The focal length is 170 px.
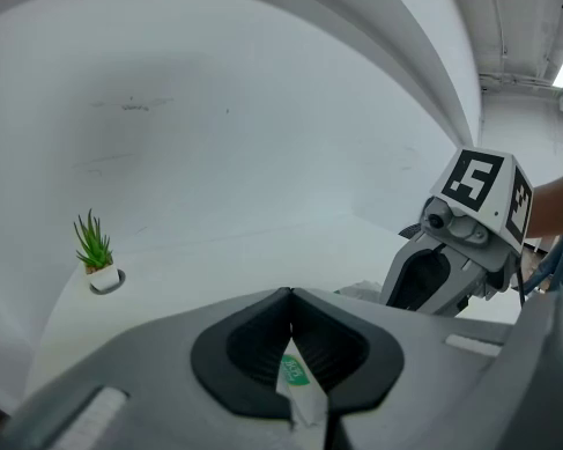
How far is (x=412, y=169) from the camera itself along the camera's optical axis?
816 mm

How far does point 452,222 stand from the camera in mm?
128

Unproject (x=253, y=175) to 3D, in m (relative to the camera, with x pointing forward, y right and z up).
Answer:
(0.393, -0.066, 0.115)

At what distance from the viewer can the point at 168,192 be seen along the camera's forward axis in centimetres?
31.7

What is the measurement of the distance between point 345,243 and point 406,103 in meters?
0.761

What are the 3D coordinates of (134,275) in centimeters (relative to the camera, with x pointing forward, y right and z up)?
(26.5, -26.5, -9.8)

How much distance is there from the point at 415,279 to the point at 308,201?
1.213ft

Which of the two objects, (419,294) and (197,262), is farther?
(197,262)

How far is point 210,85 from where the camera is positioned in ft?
0.885

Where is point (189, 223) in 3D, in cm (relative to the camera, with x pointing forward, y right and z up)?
(36.2, -20.3, 0.0)

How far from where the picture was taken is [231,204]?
1.294 feet

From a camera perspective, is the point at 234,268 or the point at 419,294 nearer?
the point at 419,294

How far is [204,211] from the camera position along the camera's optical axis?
36.8 centimetres

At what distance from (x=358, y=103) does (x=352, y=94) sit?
4.5cm

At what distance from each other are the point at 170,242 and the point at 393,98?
928 mm

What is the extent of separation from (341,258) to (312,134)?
1.074 ft

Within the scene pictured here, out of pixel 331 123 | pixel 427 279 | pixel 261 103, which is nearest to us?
pixel 427 279

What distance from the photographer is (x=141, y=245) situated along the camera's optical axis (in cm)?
32.6

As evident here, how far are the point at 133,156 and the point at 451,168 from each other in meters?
0.481

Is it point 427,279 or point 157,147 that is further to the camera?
point 157,147

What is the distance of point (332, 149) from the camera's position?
1.566 feet

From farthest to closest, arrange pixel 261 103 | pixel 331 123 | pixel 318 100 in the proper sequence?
pixel 331 123 → pixel 318 100 → pixel 261 103

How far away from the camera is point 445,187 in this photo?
0.437 feet
